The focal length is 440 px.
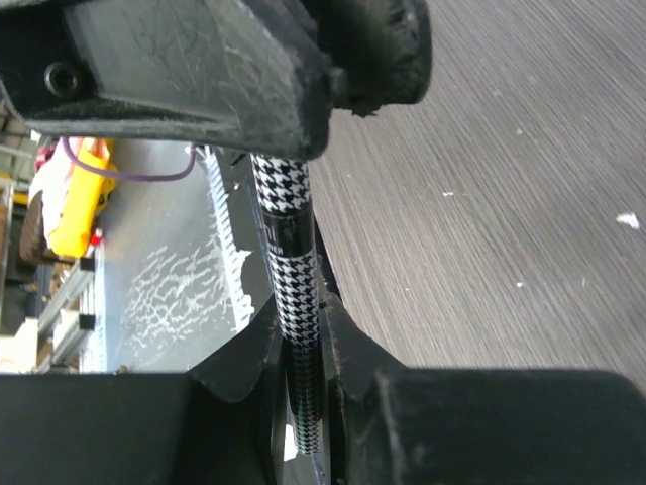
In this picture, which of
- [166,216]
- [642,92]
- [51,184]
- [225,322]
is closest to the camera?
[642,92]

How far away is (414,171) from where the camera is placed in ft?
1.064

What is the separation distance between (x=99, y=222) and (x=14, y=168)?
4.248 meters

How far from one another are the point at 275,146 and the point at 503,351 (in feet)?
0.773

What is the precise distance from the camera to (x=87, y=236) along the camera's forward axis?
2.555 feet

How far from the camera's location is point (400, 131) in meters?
0.341

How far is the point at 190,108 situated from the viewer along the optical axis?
0.228 feet

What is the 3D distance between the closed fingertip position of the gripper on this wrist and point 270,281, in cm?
26.8

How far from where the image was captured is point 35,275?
3701 millimetres

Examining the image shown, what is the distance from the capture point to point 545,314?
0.242m

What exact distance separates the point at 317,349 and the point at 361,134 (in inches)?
11.46

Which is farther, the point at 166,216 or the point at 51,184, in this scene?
the point at 51,184

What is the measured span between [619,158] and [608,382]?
24.5cm

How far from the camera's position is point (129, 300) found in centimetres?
64.0

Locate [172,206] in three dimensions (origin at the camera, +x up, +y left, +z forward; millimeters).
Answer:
(50, 209, 600)

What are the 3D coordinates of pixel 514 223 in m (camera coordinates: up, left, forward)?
(0.011, -0.115, 0.264)

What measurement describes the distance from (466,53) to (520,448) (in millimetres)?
329

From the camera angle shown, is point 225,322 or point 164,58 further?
point 225,322

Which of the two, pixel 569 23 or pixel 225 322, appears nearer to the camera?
pixel 569 23

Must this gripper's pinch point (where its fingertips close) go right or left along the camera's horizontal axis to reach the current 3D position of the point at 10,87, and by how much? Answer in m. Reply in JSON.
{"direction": "left", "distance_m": 0.054}

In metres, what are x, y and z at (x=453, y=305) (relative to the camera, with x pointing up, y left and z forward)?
(-0.040, -0.084, 0.281)

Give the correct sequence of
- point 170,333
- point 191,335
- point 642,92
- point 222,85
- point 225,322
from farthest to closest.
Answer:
point 170,333 → point 191,335 → point 225,322 → point 642,92 → point 222,85

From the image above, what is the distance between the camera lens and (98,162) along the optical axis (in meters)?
0.718

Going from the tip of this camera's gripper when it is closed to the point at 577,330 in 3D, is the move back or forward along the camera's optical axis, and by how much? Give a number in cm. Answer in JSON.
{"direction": "forward", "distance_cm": 8.0}

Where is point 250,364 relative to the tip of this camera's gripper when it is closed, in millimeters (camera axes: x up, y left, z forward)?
(-4, 7, -65)

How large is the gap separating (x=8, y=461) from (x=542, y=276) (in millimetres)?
262

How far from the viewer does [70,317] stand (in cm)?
76.8
